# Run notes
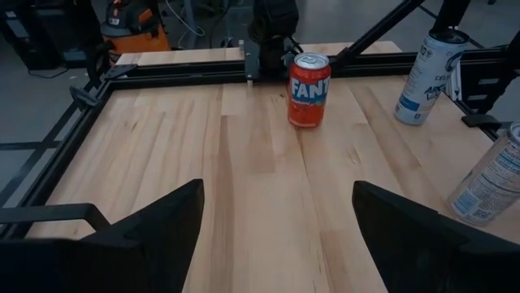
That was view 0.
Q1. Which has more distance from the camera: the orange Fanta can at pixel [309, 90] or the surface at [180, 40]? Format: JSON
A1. {"result": "surface at [180, 40]"}

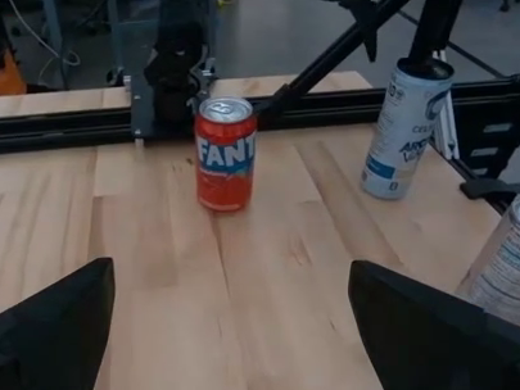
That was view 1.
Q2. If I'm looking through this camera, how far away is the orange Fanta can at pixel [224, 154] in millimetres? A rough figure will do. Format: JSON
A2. {"result_mm": 428}

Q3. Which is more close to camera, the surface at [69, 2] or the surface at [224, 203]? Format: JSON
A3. {"result": "surface at [224, 203]"}

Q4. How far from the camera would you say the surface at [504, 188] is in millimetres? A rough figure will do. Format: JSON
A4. {"result_mm": 552}

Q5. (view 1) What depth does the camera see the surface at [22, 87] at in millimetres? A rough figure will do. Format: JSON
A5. {"result_mm": 2126}

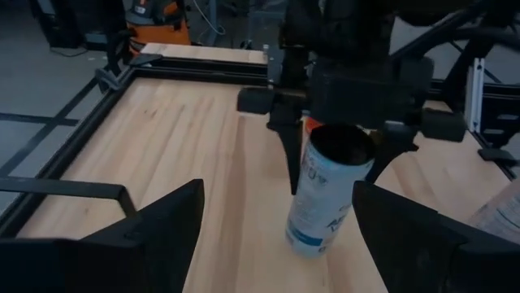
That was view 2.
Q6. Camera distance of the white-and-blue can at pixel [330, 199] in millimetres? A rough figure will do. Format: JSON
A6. {"result_mm": 232}

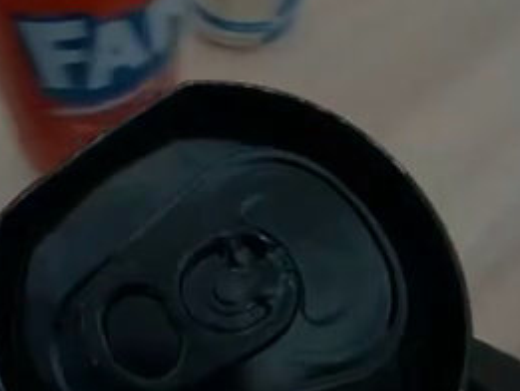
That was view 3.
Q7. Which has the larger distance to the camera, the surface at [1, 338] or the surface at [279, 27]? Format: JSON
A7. {"result": "surface at [279, 27]"}

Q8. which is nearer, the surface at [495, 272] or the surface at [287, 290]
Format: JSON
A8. {"result": "surface at [287, 290]"}

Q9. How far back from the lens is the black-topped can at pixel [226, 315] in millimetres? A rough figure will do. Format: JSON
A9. {"result_mm": 73}

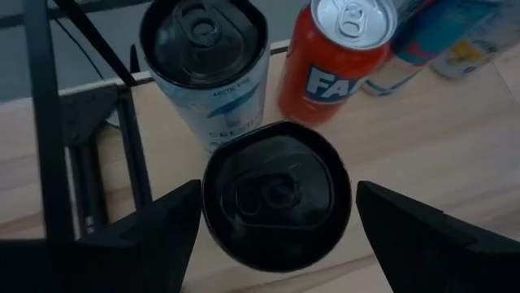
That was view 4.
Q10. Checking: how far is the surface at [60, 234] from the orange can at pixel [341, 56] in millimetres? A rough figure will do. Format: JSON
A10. {"result_mm": 167}

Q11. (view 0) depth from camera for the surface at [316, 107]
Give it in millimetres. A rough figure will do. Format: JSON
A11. {"result_mm": 442}

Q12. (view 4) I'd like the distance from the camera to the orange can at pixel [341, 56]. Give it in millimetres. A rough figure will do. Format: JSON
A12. {"result_mm": 160}

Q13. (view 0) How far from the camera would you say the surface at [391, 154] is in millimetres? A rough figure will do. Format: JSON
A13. {"result_mm": 436}

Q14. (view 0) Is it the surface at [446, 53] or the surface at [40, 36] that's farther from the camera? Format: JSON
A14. {"result": "surface at [40, 36]"}

